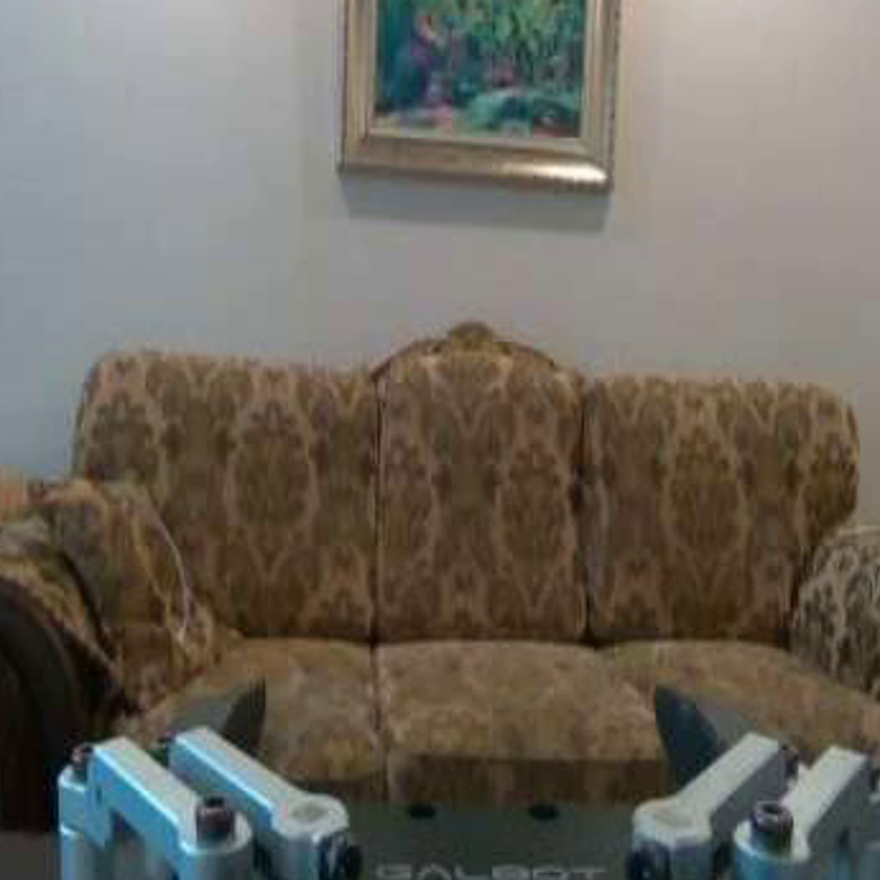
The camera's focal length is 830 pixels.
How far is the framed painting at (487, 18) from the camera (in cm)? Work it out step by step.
Actual span ≈ 75.6 cm
Edge pixels: (345, 11), (618, 25)
Span in pixels = √((618 - 345)² + (25 - 11)²) = 273 px
Depth = focal length × actual span / span in pixels = 830 × 75.6 / 273 = 229.8 cm
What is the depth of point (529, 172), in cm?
230.8
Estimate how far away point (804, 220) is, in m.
2.409
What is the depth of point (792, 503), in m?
2.086
